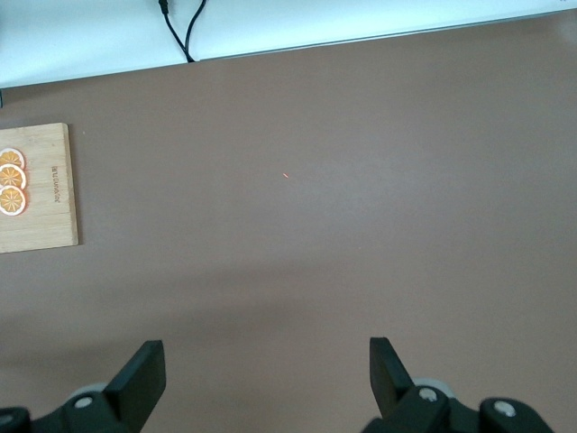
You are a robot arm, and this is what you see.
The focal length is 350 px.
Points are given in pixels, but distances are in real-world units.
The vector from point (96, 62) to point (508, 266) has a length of 88.1cm.
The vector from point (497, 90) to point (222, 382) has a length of 75.4cm.
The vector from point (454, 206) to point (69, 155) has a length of 74.6cm.
